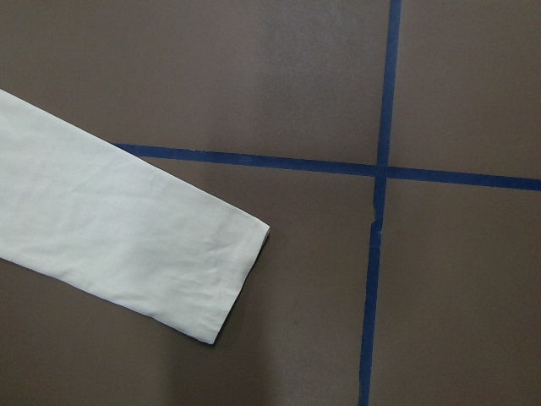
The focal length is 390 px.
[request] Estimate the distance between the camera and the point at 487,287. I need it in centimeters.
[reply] Somewhere near 34.5 cm.
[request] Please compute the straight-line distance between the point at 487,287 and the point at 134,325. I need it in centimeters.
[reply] 31.8 cm
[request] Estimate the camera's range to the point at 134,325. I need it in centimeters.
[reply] 35.7 cm from the camera.
